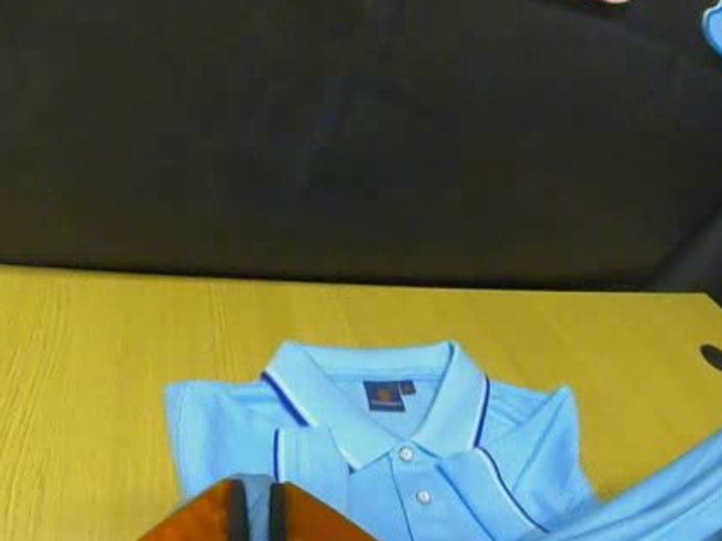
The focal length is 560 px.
- I want to know how far the shirt at pixel (440,462) is from the camera. No need to be exact.
- 31 centimeters
- How far does the camera sit from pixel (361,103)? No need to be exact.
- 36 centimeters
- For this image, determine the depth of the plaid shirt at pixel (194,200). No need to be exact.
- This image doesn't seem to have a plaid shirt in it.
